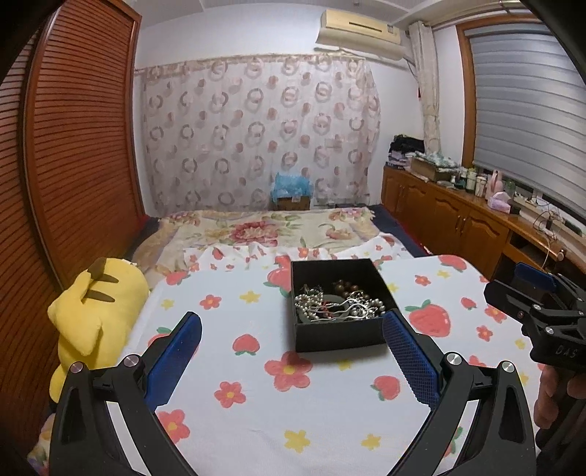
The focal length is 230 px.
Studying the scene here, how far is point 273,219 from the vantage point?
1363 millimetres

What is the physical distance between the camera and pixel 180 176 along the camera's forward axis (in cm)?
188.5

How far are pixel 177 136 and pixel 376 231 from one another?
1.867 metres

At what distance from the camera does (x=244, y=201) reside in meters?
2.123

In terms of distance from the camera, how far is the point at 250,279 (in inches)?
15.62

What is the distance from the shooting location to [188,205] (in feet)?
6.686

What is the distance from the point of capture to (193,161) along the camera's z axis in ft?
6.051

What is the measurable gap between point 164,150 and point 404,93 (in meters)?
2.501

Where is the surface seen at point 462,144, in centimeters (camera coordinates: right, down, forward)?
(150.5, -93.0, 140.8)

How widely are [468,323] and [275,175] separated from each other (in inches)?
79.66

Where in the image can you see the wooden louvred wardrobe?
(73,147)

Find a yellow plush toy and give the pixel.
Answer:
(95,308)

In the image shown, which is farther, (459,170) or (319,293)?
(459,170)

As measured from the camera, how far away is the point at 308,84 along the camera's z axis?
166.8cm

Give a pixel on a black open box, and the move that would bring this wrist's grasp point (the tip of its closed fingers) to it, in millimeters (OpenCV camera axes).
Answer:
(339,331), offset (54, 60, 112)

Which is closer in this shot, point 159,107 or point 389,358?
point 389,358

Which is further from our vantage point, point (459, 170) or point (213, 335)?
point (459, 170)

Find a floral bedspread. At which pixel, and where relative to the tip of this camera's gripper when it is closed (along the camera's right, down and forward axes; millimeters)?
(271, 231), offset (-116, -133, 1104)

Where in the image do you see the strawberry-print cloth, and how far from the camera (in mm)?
(256, 403), 200 mm

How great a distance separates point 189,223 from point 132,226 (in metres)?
0.352

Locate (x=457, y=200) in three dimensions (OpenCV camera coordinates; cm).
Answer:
(114.9, -33.7, 124.1)

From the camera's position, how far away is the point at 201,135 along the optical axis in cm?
174.7
